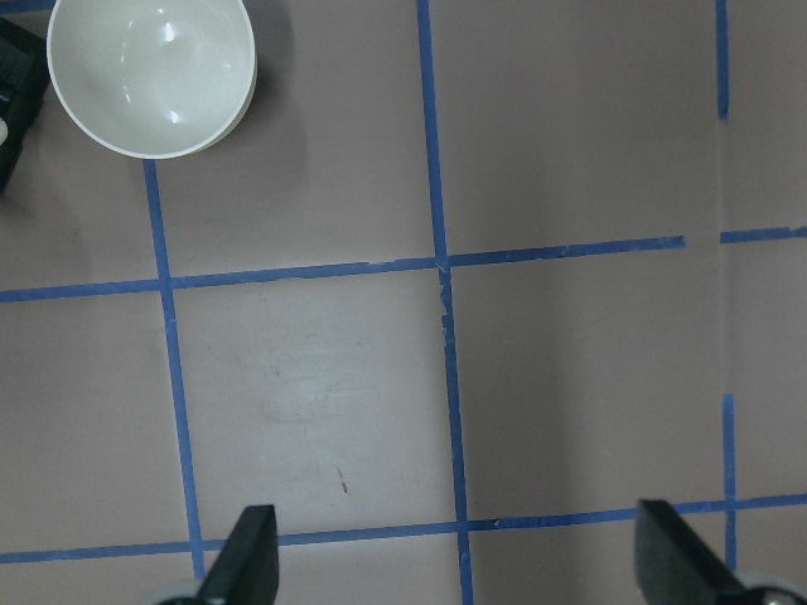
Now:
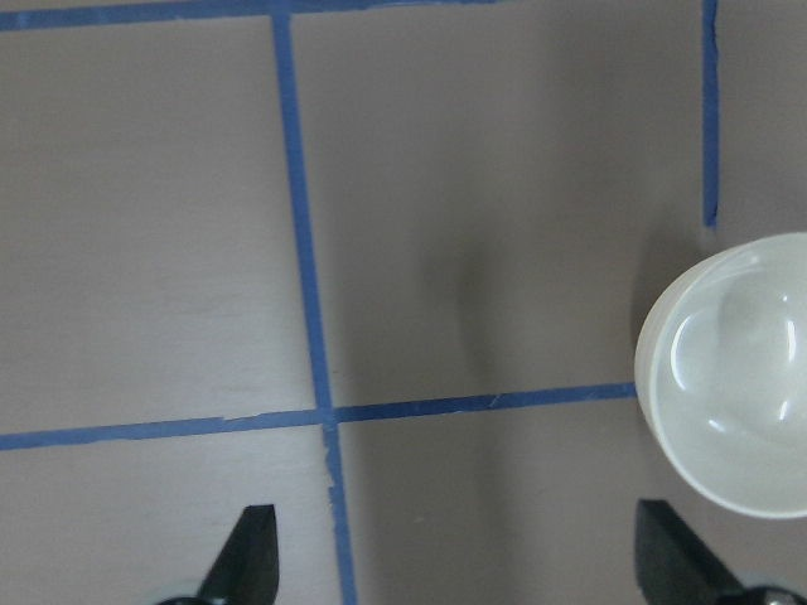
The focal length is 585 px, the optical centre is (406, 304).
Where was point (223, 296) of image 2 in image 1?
[371, 173]
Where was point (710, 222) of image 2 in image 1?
[723, 116]
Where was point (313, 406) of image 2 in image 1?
[433, 254]
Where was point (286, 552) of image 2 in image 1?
[411, 365]
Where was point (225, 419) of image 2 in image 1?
[369, 263]
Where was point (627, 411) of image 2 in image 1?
[663, 260]
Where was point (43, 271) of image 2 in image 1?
[247, 155]
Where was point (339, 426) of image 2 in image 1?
[451, 269]
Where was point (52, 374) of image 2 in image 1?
[250, 230]
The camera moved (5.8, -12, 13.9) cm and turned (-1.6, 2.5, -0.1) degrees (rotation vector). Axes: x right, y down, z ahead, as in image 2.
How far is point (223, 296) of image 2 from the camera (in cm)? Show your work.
In image 1: (371, 173)
Lens distortion: small
Without the rotation = (371, 173) rotated by (1.6, -2.5, 0.1) degrees = (345, 155)
Parallax in y = 155 − 296 = -141 px
Pixels from centre = 155 − 304 = -149 px
Depth = (focal length × move down − pixels from centre × move ahead) / parallax = (585 × (-12) − (-149) × 13.9) / (-141) = (-7020 − (-2071.1)) / (-141) = -4948.9 / (-141) = 35.1 cm
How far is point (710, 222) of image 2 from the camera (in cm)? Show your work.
In image 1: (723, 116)
Lens distortion: small
Without the rotation = (723, 116) rotated by (1.6, -2.5, 0.1) degrees = (694, 103)
Parallax in y = 103 − 222 = -119 px
Pixels from centre = 103 − 304 = -201 px
Depth = (focal length × move down − pixels from centre × move ahead) / parallax = (585 × (-12) − (-201) × 13.9) / (-119) = (-7020 − (-2793.9)) / (-119) = -4226.1 / (-119) = 35.5 cm
